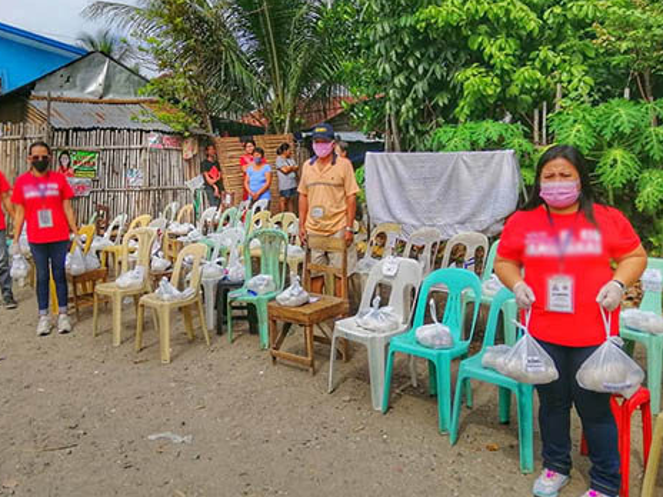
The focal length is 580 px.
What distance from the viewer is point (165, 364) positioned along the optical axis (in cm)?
505

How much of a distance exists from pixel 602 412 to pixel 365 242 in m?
5.63

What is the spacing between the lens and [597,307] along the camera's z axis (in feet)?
8.97

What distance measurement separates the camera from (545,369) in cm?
275

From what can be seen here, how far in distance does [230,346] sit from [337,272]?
1.29m

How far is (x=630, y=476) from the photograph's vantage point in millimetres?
3338

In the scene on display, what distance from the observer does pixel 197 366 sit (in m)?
5.03

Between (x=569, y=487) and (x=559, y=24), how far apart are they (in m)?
5.59

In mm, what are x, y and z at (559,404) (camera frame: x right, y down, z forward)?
(1102, 757, 2954)

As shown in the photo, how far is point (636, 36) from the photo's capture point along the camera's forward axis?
20.3ft

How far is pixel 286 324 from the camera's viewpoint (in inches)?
196

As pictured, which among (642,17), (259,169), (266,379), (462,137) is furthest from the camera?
(259,169)

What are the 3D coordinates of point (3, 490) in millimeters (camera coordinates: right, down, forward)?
(-1838, 1357, 3216)

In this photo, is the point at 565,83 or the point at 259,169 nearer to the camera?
the point at 565,83

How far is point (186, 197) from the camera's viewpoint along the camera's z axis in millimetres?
11641

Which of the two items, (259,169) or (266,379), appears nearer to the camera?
(266,379)

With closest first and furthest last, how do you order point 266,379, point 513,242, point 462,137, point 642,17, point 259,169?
point 513,242 → point 266,379 → point 642,17 → point 462,137 → point 259,169

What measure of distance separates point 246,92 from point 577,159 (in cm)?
1018

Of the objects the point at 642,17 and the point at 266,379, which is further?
the point at 642,17

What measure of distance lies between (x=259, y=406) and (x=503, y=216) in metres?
4.00

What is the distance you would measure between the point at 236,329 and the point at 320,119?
26.9 feet

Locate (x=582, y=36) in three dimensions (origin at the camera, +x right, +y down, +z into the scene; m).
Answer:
(2.96, -2.52, 7.03)

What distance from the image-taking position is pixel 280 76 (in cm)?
1183
